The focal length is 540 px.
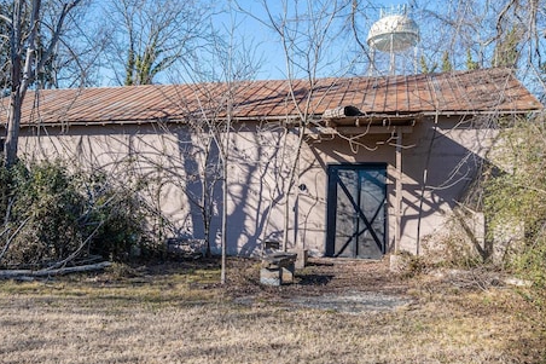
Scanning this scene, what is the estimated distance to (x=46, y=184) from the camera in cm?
854

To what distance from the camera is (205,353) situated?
4.49m

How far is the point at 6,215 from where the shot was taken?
831 cm

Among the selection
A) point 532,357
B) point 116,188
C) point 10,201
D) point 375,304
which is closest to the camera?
point 532,357

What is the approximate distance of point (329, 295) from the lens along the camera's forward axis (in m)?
7.43

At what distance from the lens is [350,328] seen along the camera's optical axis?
18.3 feet

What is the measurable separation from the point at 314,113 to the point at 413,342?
6.27 m

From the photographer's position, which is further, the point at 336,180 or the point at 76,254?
the point at 336,180

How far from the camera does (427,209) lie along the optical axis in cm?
1067

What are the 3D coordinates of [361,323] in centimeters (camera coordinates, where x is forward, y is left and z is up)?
(581, -96, -153)

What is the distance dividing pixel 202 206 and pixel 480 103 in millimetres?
5728

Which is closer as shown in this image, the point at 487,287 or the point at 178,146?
the point at 487,287

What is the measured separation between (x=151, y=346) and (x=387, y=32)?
7.81 m

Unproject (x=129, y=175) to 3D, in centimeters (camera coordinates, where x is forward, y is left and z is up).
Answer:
(1124, 303, 13)

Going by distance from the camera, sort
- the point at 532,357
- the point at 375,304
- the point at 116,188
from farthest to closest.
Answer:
the point at 116,188 > the point at 375,304 > the point at 532,357

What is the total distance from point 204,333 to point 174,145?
278 inches

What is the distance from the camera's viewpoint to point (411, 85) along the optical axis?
12.2 meters

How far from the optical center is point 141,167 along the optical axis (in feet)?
38.5

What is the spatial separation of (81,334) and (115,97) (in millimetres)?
9788

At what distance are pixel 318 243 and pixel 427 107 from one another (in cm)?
338

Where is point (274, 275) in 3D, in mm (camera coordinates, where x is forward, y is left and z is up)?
(7894, -24, -1374)

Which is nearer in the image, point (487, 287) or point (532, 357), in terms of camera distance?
point (532, 357)

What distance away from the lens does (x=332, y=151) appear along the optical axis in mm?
11106
